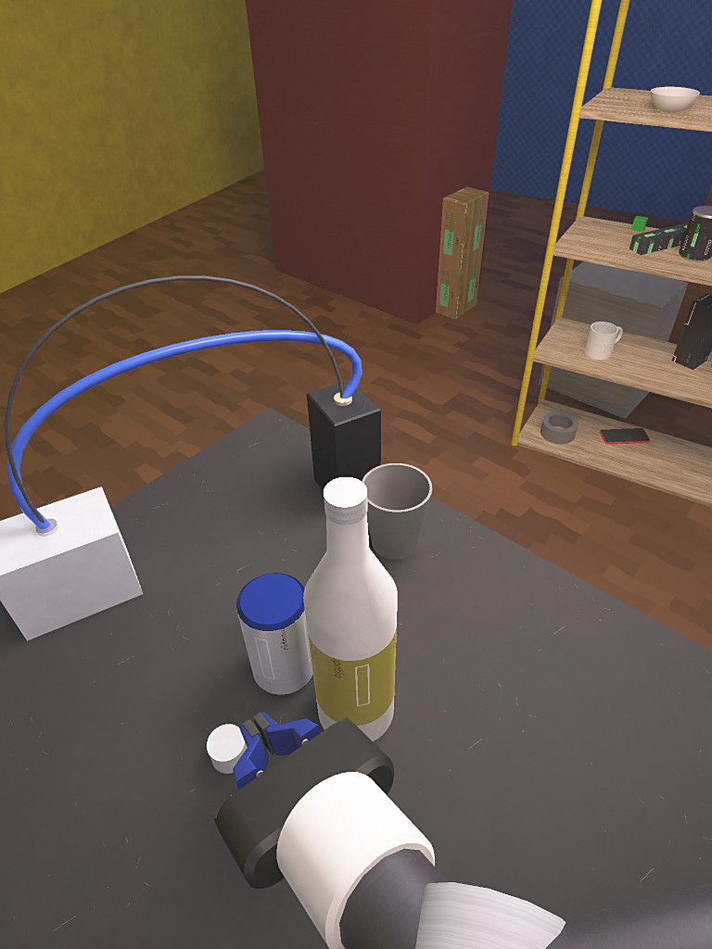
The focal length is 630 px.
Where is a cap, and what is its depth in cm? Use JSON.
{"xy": [225, 747], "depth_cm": 58.1}
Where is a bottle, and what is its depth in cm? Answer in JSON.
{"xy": [351, 618], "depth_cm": 47.6}
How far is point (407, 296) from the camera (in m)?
2.59
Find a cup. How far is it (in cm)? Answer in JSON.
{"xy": [396, 494], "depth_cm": 78.7}
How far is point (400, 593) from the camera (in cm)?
73.8
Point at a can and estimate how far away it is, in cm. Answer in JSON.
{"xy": [275, 632], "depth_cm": 56.9}
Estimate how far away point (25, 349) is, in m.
2.57
